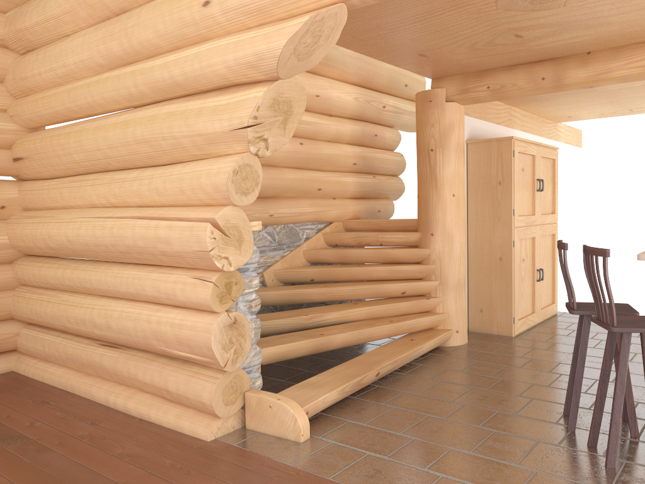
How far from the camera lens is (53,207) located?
5.42 meters

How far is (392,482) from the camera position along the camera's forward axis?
323 centimetres

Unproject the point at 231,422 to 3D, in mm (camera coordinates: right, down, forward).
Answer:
(-656, 1301, 4026)

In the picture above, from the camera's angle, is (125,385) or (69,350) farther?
(69,350)

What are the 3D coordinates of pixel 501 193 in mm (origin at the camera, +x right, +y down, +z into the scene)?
(2164, -582, 6746)

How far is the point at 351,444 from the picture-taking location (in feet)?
12.3

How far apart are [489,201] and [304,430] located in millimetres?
4128

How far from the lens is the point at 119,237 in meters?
4.33

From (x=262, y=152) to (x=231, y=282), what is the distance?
3.08 ft

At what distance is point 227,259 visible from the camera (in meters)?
3.88

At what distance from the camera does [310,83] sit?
6.41m

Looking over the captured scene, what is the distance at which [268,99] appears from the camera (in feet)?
11.9

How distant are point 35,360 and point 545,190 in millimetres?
6601

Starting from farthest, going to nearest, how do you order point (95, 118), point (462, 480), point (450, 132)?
point (450, 132)
point (95, 118)
point (462, 480)

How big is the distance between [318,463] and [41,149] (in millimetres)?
3891

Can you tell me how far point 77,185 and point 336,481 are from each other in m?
3.48

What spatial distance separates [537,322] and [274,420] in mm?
4748

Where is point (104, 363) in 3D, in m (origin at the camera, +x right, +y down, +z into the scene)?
(-1.84, 1.03, 4.73)

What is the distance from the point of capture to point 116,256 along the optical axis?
4541mm

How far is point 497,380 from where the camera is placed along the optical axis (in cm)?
508

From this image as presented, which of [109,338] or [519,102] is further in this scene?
[519,102]

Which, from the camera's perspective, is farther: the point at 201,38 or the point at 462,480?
the point at 201,38

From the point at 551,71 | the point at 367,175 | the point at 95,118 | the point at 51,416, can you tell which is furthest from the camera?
the point at 367,175
